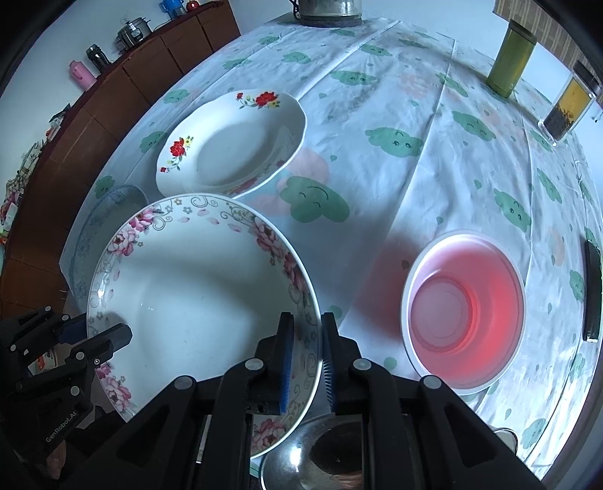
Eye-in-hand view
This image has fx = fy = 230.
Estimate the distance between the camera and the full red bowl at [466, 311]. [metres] I'd say 0.168 m.
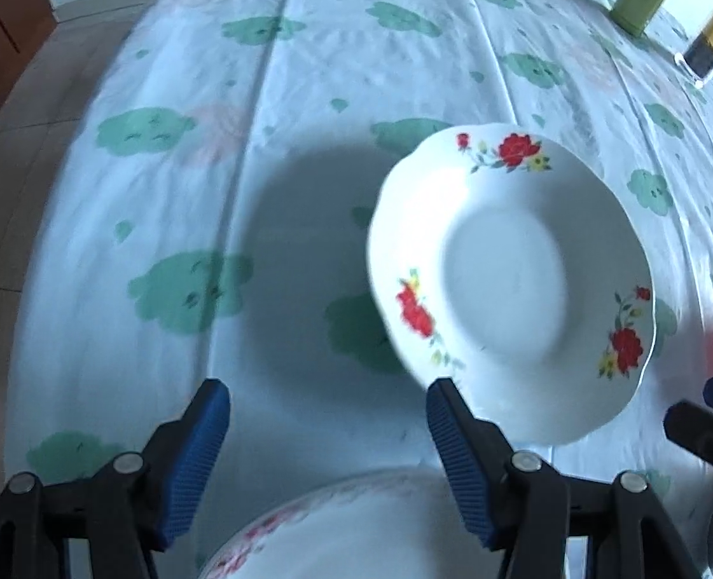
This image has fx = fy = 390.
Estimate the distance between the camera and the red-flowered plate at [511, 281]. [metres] I'd say 0.207 m.
